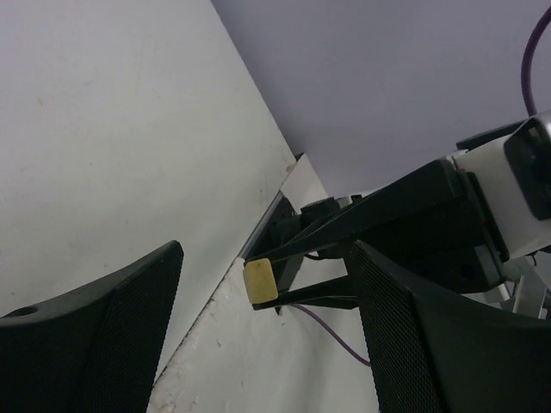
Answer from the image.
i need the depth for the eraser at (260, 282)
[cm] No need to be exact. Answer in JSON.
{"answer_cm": 18}
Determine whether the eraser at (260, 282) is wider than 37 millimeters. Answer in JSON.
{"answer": false}
